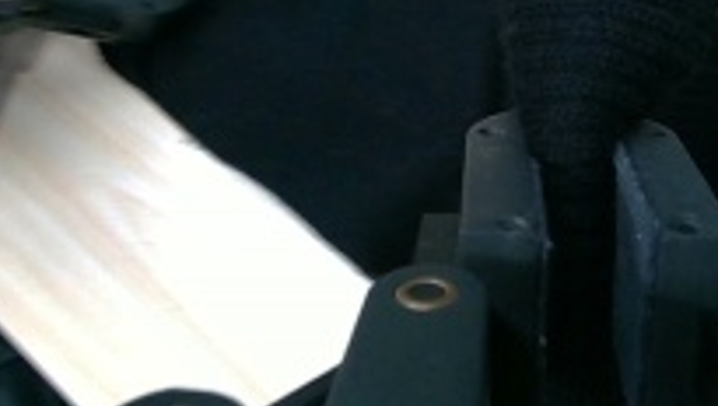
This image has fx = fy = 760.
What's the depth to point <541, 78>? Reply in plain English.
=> Point <541, 78> is at a depth of 9 centimetres.
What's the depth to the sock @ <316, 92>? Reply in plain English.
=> The sock @ <316, 92> is at a depth of 23 centimetres.
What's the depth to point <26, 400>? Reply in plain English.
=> Point <26, 400> is at a depth of 30 centimetres.
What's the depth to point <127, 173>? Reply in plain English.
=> Point <127, 173> is at a depth of 27 centimetres.
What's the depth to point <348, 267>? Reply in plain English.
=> Point <348, 267> is at a depth of 22 centimetres.
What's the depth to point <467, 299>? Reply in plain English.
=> Point <467, 299> is at a depth of 7 centimetres.
